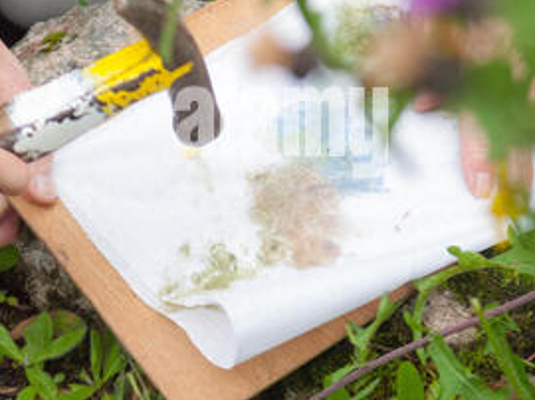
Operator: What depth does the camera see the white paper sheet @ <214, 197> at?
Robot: about 31.6 inches
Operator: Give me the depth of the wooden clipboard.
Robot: about 30.0 inches
